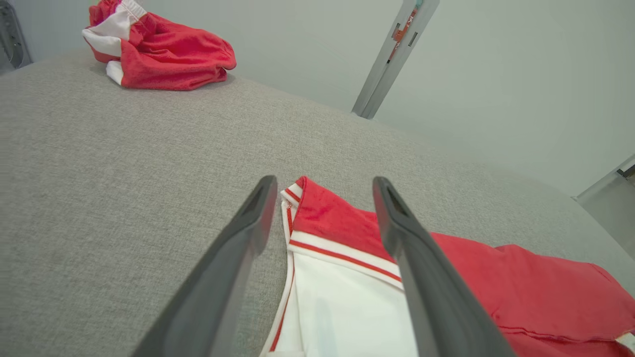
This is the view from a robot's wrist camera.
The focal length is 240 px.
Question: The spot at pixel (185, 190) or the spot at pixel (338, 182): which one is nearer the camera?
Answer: the spot at pixel (185, 190)

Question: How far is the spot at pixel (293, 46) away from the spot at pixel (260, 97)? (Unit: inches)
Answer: 13.8 in

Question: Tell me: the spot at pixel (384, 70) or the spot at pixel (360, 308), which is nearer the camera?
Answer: the spot at pixel (360, 308)

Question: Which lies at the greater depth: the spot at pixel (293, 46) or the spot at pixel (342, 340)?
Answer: the spot at pixel (293, 46)

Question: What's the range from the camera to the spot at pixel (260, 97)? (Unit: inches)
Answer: 14.2 in

